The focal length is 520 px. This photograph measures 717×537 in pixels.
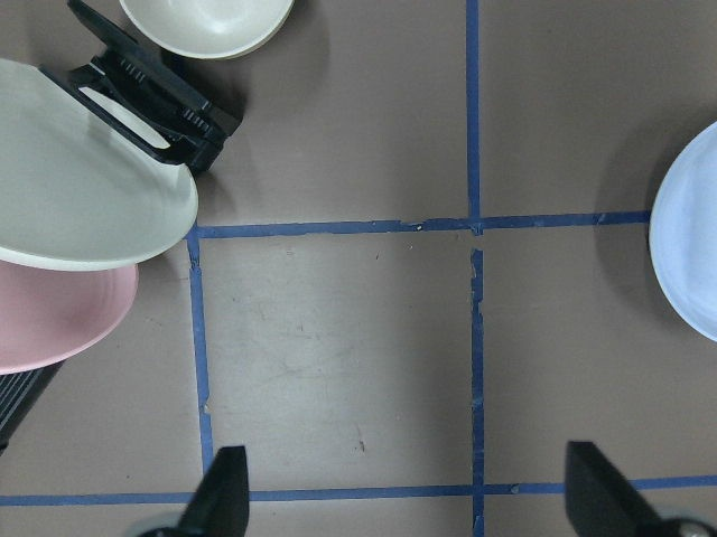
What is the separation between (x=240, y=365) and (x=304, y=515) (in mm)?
155

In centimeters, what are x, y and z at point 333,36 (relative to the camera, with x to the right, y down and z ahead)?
(-2.7, -18.5, 41.8)

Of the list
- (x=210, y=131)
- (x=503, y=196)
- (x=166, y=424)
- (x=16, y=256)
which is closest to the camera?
(x=16, y=256)

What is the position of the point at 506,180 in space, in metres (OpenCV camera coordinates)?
(0.116, -0.072, 0.436)

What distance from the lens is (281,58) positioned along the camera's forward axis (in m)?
0.421

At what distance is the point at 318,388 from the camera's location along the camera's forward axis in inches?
18.39

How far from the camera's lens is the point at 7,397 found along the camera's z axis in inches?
17.79

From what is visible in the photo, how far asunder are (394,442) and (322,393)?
0.263ft

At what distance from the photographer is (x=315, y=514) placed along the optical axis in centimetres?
48.5

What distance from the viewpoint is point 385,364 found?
46.3cm

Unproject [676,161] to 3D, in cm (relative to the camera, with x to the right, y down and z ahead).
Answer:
(24.4, -8.4, 41.4)

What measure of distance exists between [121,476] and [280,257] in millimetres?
255

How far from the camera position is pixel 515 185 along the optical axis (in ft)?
1.433

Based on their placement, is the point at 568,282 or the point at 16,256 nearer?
the point at 16,256

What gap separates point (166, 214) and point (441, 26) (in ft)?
0.848

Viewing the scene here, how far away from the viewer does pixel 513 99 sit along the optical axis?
425mm

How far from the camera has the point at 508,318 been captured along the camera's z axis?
0.455m

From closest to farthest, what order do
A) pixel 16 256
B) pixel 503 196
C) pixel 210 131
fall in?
pixel 16 256 → pixel 210 131 → pixel 503 196

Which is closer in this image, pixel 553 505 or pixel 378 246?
pixel 378 246

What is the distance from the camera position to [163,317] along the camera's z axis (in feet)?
1.502

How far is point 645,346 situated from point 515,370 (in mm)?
115

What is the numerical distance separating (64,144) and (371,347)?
283mm

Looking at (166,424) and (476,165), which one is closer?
(476,165)
